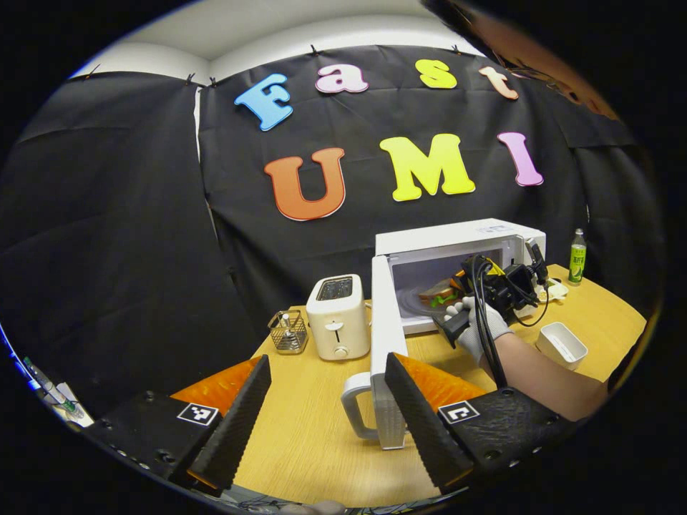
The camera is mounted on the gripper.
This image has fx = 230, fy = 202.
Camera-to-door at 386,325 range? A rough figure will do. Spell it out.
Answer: Twenty centimetres.
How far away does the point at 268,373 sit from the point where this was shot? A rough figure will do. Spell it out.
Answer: Thirteen centimetres.
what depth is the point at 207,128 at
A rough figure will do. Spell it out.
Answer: Sixty-nine centimetres.
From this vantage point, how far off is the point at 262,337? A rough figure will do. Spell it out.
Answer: Eighty-nine centimetres.
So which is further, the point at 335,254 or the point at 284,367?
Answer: The point at 335,254.
